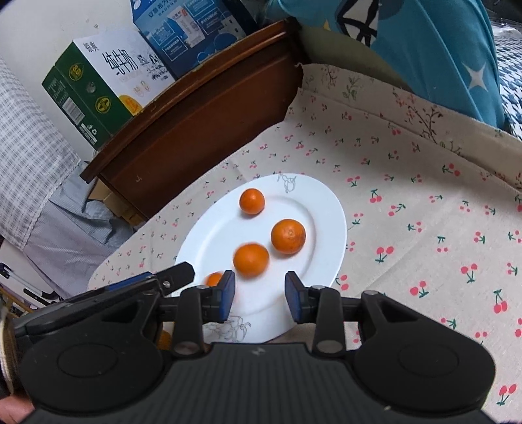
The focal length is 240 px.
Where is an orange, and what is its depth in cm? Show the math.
Location: (289, 234)
Opposite edges: (270, 236), (305, 236)
Size in pixels = 305 - 270 = 35 px
Physical size: about 3.1 cm
Depth = focal length * physical size / size in pixels = 240 * 3.1 / 35 = 21.3 cm
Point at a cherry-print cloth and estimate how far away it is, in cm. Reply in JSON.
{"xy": [436, 225], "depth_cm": 16.0}
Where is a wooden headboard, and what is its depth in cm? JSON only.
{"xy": [241, 92], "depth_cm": 36.9}
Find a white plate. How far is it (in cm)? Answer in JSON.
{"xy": [260, 317], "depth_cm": 19.1}
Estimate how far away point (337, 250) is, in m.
0.189
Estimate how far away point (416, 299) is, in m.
0.139
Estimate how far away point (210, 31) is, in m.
0.440
